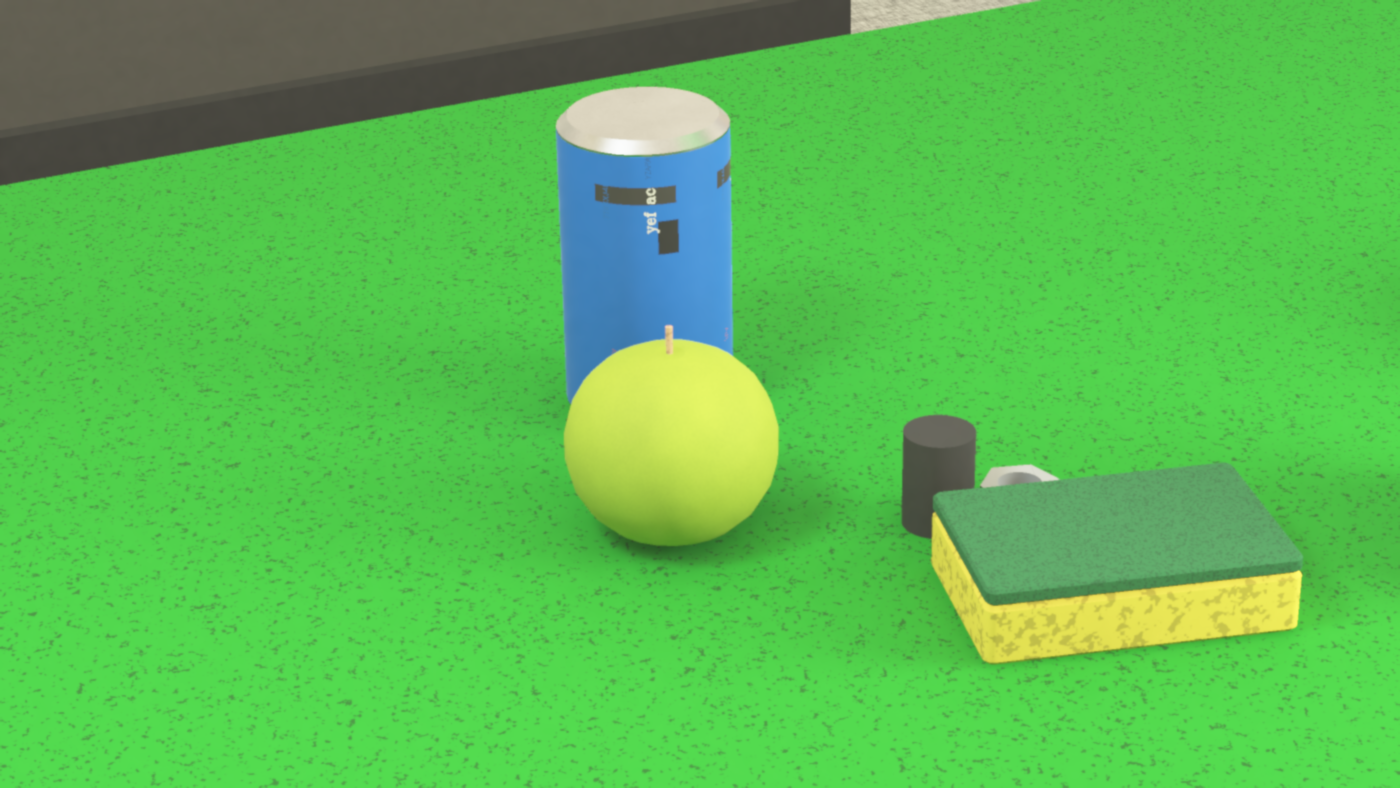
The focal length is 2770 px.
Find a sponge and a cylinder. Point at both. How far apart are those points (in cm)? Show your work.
Sponge: pixel (1114, 562), depth ≈ 92.4 cm
Cylinder: pixel (934, 466), depth ≈ 98.7 cm
Offset across the image ≈ 6.3 cm
Depth offset = 98.7 − 92.4 = 6.3 cm
Straight-line distance = √(offset across the image² + depth offset²) = √(6.3² + 6.3²) = 8.9 cm
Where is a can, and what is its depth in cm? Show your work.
Location: (643, 223)
Opposite edges: (561, 247), (730, 240)
Size in the image = √((730 − 561)² + (247 − 240)²) = 169 px
Real size ≈ 6.4 cm
Distance from the camera = focal length × real size / size in the image = 2770 × 6.4 / 169 = 104.9 cm
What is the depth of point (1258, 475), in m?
1.040
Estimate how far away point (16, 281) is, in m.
1.221
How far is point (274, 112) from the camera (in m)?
1.887
